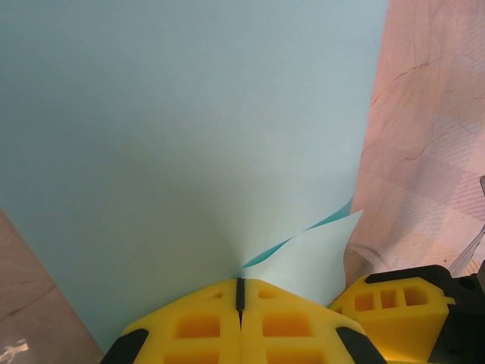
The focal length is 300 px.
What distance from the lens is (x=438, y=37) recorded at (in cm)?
11.5

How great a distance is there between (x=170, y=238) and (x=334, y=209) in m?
0.071

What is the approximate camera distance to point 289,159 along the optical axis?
8.5cm

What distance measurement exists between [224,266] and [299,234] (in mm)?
32

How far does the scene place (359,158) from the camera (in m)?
0.113

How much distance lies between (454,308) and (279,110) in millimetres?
121

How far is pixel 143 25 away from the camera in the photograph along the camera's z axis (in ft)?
0.155

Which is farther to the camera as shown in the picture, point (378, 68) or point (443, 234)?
point (443, 234)

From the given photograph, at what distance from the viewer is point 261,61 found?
6.5 cm

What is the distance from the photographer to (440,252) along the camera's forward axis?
325 millimetres

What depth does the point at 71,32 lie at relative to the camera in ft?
0.136

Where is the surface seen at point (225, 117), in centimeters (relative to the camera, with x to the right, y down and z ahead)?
(-0.3, -1.4, 6.5)

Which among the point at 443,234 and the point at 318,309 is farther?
the point at 443,234

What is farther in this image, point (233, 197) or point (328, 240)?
point (328, 240)

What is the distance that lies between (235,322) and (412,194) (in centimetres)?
15.4

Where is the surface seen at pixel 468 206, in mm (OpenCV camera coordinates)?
(253, 26, 323)

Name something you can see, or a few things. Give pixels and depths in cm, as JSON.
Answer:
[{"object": "paper plane", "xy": [190, 136], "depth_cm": 6.1}]

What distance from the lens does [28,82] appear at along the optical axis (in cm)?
4.1
